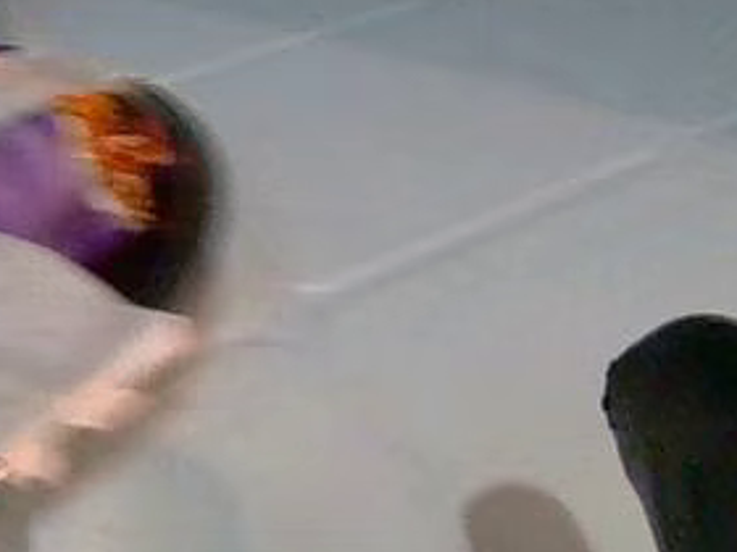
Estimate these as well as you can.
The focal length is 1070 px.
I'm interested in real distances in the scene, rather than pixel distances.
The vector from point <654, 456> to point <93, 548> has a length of 3.5 inches.
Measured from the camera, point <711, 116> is 10.5 inches away.
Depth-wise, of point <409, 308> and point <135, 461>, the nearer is point <135, 461>.
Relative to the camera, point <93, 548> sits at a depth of 6.1 inches.
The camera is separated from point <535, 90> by 11.1 inches.
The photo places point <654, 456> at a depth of 3.9 inches.
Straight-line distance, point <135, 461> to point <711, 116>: 6.6 inches.
